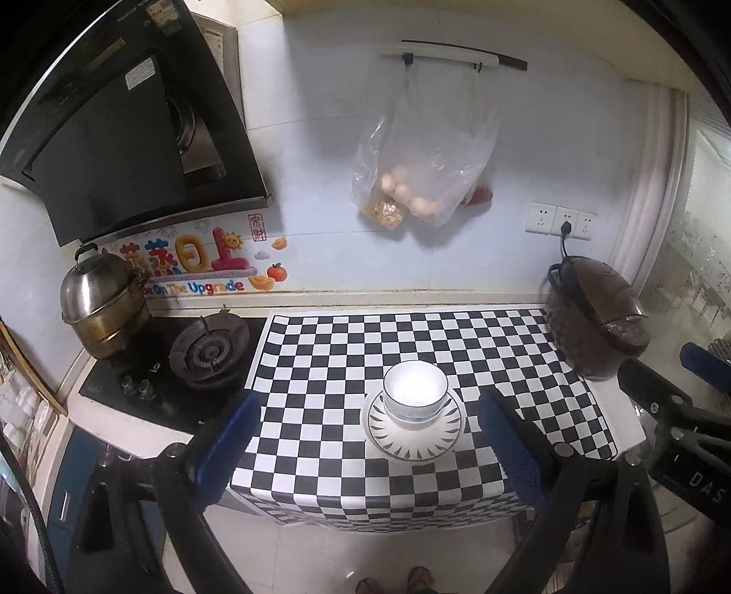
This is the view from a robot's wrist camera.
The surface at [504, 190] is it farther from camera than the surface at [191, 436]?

yes

